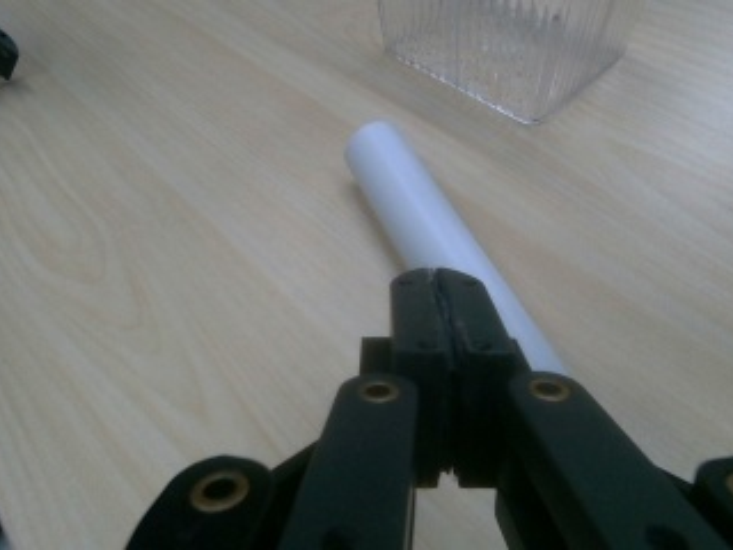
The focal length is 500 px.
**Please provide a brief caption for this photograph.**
Robotic gripper above a white cylinder

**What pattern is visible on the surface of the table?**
The table surface displays a pale wood-grain pattern.

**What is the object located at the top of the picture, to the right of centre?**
It is a clear, transparent container with ribbed sides.

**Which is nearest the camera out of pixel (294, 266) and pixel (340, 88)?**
pixel (294, 266)

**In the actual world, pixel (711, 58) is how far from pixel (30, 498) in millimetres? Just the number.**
337

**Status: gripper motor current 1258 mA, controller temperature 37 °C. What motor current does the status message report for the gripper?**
The reported gripper motor current is 1258 mA.

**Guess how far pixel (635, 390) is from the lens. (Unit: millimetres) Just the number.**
154

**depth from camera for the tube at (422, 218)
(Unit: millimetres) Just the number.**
176

